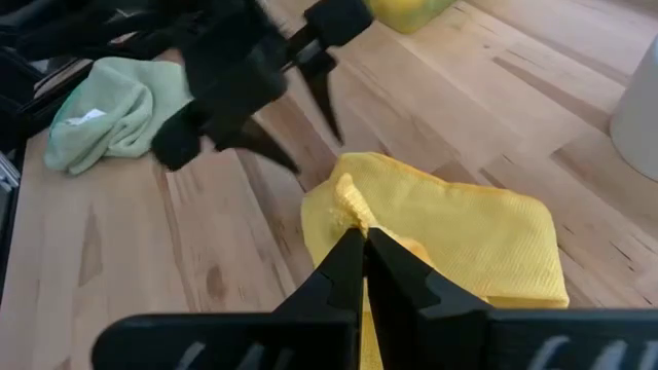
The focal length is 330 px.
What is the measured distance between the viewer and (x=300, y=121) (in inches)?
14.26

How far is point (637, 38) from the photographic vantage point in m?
0.281

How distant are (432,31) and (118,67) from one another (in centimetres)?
43.6

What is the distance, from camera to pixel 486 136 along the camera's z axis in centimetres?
28.2

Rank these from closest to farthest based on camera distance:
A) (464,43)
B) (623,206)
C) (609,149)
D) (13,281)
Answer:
(623,206), (609,149), (464,43), (13,281)

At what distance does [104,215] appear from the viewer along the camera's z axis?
1.276ft

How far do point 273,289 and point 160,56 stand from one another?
46.9 centimetres

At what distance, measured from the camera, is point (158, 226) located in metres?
0.352

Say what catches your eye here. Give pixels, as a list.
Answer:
- yellow towel (348, 201)

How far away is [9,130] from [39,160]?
95 millimetres

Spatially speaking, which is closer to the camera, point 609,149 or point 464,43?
point 609,149

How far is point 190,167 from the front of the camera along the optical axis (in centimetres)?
38.3

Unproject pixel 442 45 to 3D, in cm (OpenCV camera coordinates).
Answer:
(11.3, -14.9, 35.1)

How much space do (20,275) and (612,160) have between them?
597 millimetres

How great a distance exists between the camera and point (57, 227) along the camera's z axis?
1.330 ft

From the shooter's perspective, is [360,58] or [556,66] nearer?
[556,66]

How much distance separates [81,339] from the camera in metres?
0.310

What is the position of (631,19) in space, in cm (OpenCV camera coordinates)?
(26.1, -14.8, 29.2)
